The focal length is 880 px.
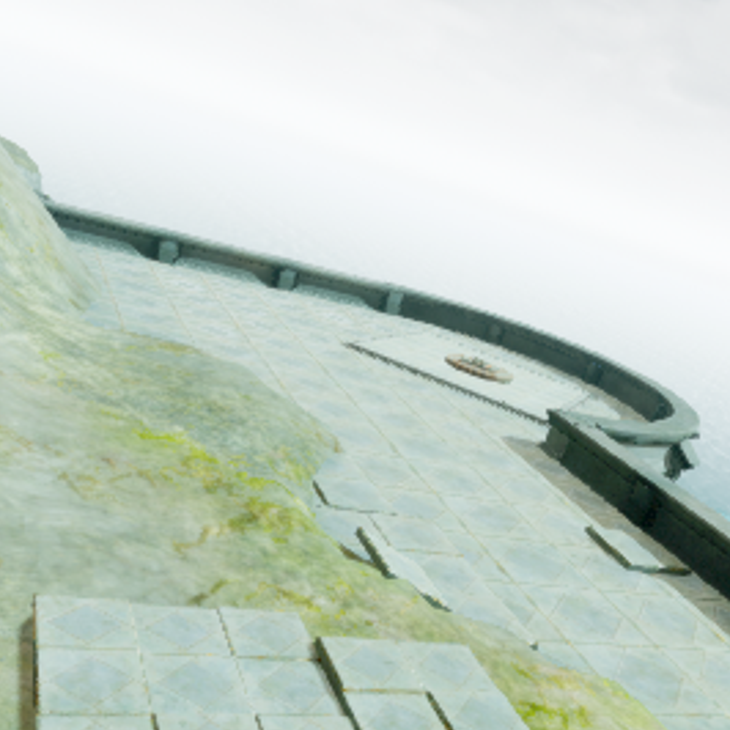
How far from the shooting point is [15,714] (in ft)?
19.6

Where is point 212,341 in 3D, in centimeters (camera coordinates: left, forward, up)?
(337, 2018, 35)

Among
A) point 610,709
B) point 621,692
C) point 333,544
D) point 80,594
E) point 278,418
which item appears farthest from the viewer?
point 278,418

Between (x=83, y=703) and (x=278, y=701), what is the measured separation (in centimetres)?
154

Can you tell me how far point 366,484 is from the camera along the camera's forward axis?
1371 cm

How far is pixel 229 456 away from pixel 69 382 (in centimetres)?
281

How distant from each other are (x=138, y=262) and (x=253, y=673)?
2078cm

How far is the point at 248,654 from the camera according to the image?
7288mm

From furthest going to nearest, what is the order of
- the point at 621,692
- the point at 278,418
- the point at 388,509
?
the point at 278,418, the point at 388,509, the point at 621,692

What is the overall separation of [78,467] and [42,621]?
360cm

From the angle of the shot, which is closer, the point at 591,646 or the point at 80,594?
the point at 80,594

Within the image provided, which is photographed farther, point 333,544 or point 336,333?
point 336,333

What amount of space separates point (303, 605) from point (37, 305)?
11.0 meters

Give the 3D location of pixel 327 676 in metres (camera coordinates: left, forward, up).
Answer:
(0.33, 7.30, -2.73)

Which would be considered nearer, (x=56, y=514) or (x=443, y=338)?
(x=56, y=514)

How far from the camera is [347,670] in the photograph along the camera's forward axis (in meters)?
7.25

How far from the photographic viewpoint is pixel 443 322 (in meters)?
30.8

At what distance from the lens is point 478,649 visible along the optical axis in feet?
28.8

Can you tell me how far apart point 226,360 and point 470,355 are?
10807 millimetres

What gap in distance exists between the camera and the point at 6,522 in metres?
8.59

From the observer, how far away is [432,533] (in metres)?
12.6

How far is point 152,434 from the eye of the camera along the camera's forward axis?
12113 millimetres

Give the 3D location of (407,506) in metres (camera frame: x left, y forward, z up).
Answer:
(-0.68, 13.76, -2.29)
